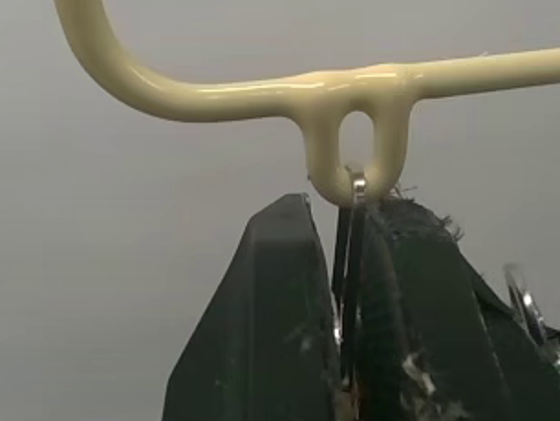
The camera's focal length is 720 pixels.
Prompt: What distance separates point (427,260) from point (401,367) in inches? Leave out the unit.
Response: 0.6

Prompt: What depth would a depth sensor at the camera report for point (409,213) in inches? Leave out the unit.
Response: 3.4

Prompt: Please verify whether the lens is less than 6 inches from point (401,367).
Response: yes

Prompt: Which one is closer up, point (341,191) or point (297,323)?
Response: point (297,323)

